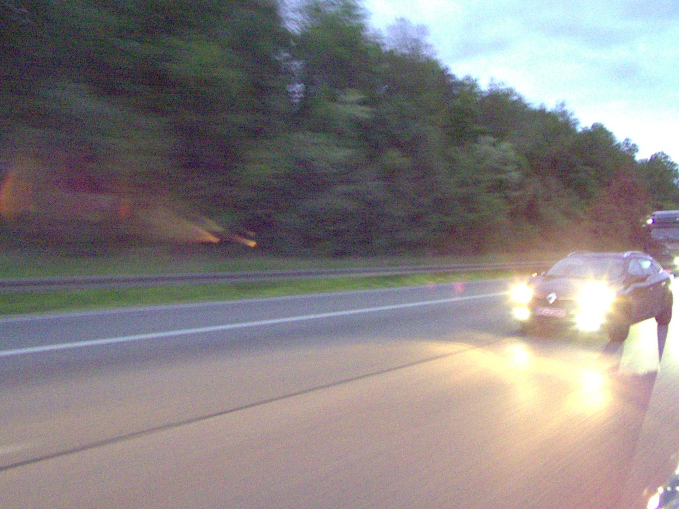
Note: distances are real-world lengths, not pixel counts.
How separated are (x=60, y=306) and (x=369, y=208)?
22.9 meters

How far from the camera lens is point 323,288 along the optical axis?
1626 cm

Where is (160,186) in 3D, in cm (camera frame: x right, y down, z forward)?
(-892, -326, 2218)

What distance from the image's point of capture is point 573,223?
200 feet

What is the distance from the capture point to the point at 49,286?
10684mm

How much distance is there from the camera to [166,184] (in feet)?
74.2

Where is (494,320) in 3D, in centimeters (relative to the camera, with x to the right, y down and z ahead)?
(331, 136, 970)

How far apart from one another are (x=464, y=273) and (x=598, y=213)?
5278cm

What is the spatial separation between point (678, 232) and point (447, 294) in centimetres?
2203

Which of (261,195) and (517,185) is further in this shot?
(517,185)

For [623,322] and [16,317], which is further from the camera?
[16,317]

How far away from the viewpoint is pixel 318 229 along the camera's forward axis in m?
26.7

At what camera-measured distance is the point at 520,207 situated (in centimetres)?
4623

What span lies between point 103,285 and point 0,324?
9.41ft

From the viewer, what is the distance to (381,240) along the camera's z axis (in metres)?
29.0

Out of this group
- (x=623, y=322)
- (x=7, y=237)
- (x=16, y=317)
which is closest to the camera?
(x=623, y=322)

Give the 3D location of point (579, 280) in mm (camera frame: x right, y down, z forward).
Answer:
(4317, 453, 8212)

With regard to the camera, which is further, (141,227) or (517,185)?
(517,185)

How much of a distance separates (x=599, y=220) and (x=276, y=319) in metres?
67.1

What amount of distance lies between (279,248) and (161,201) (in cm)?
691

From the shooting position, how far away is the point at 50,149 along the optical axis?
2003cm

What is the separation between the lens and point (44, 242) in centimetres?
1871

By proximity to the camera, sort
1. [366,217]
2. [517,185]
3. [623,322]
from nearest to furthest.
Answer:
[623,322] < [366,217] < [517,185]
